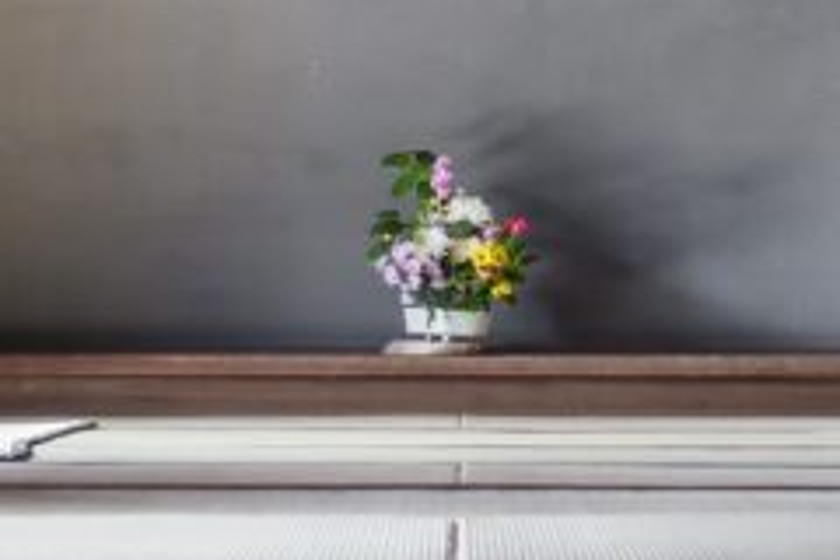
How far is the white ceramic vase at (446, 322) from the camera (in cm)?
830.5
